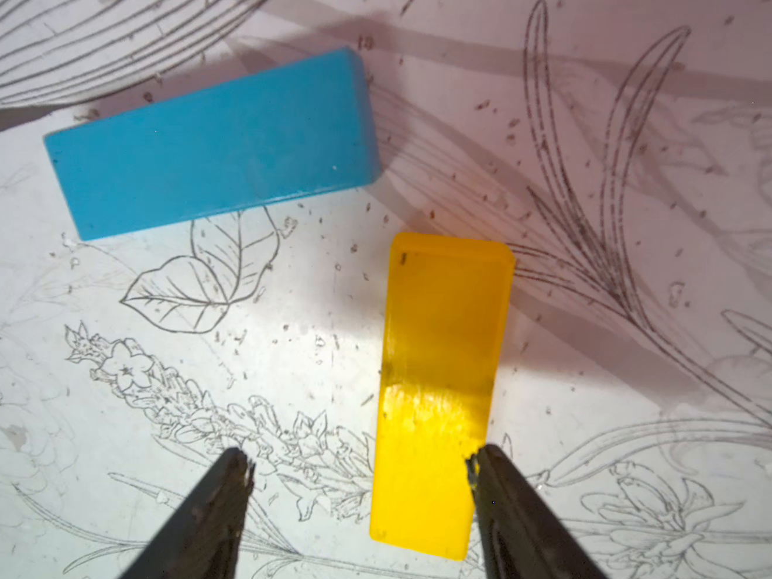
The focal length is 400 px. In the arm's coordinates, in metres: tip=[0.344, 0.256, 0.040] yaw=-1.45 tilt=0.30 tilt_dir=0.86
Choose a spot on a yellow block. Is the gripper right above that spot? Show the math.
Yellow block: pixel (441, 389)
Going straight down, the gripper lands at: (374, 431)
Offset right in the picture ≈ 0.018 m
Offset up in the picture ≈ 0.015 m
Picture right, in the arm's axes = (cos(yaw), sin(yaw)) = (cos(-1.45), sin(-1.45)) = (0.121, -0.993)
Picture up, in the arm's axes = (-sin(yaw), cos(yaw)) = (0.993, 0.121)
Move = offset right × picture right + offset up × picture up = 0.018 × (0.121, -0.993) + 0.015 × (0.993, 0.121) = (0.017, -0.016) m
Goal = tip + move = (0.344, 0.256) + (0.017, -0.016) = (0.361, 0.240) m
Distance to move = √(0.017² + (-0.016)²) = 0.023 m
Lined up (within 0.02 m)? 0.023 ≥ 0.02, so no
